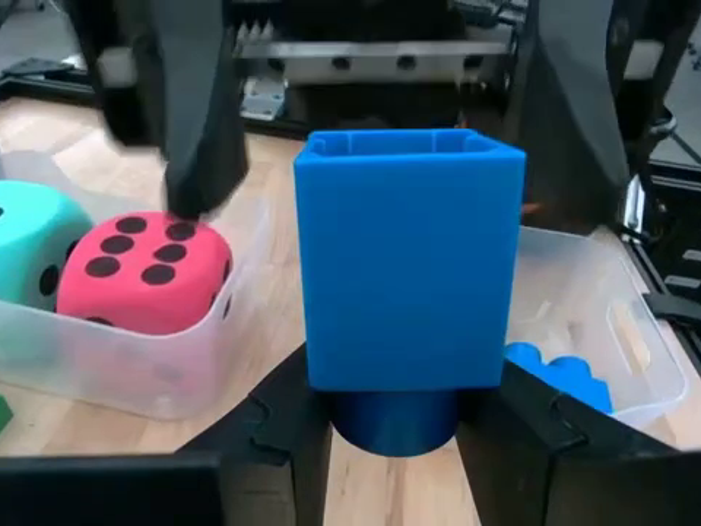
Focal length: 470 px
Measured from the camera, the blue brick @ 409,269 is 6.9 centimetres away.
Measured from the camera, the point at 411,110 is 16.0 centimetres away.
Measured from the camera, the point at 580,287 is 36.3 centimetres away.
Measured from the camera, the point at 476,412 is 8.3 centimetres away.
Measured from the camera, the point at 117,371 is 24.1 centimetres away.
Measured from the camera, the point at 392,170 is 6.5 centimetres away.
